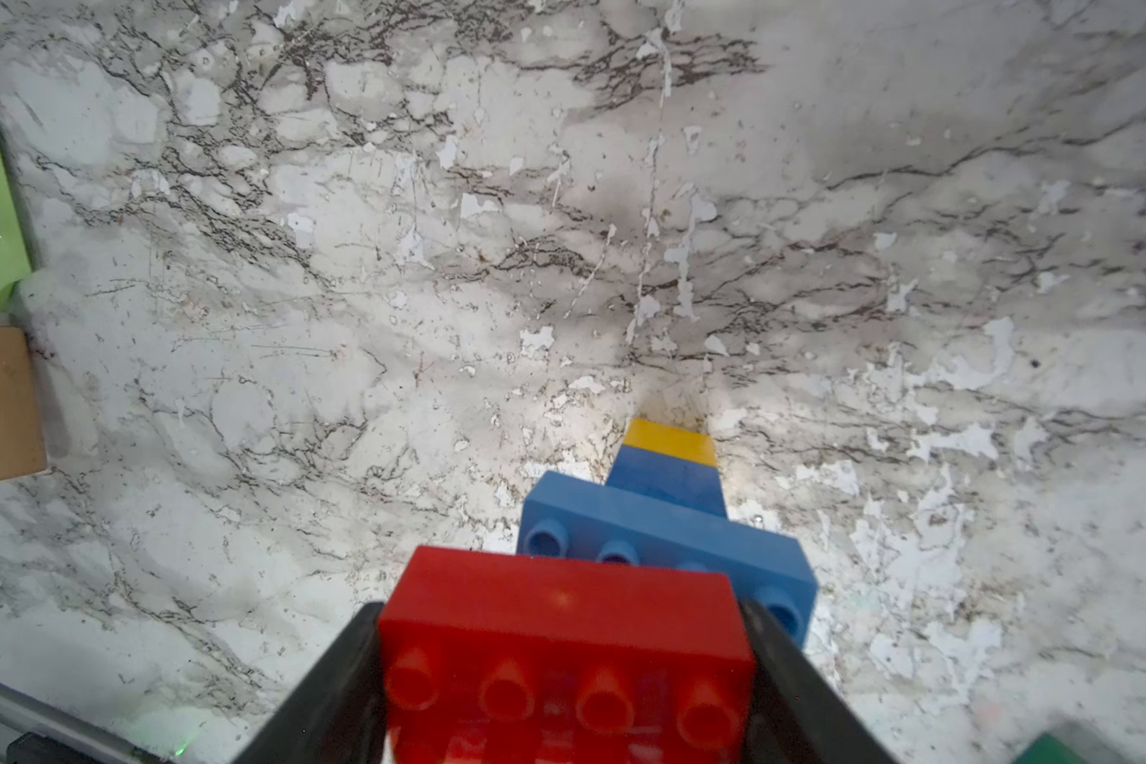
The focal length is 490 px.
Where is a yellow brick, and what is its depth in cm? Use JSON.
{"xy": [661, 439], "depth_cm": 18.2}
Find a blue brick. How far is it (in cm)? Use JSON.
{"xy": [579, 520], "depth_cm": 11.7}
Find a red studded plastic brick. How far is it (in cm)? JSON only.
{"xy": [560, 668], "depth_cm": 7.7}
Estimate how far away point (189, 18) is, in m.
0.24
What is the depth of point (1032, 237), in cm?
16.1
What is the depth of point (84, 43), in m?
0.25
